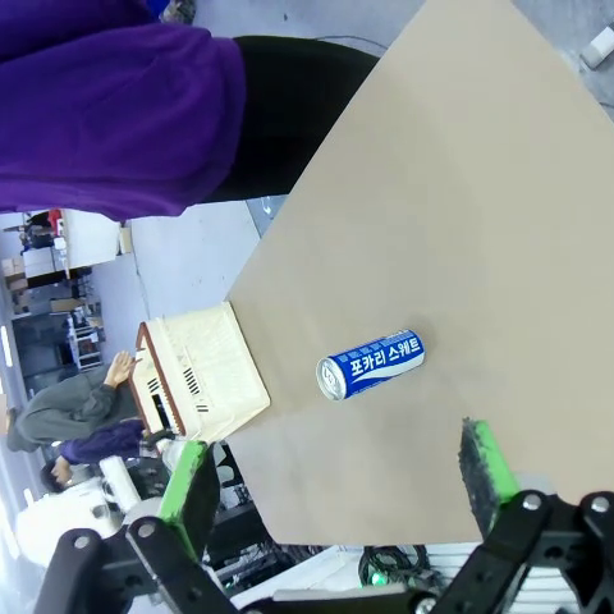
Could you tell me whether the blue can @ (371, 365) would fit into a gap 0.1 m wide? yes
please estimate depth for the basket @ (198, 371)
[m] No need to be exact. Depth: 0.90 m.
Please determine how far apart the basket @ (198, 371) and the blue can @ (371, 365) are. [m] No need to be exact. Close to 0.51 m.
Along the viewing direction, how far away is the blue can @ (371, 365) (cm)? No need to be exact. Maybe 52 cm.
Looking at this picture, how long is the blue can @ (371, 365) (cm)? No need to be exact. It's about 14 cm long.
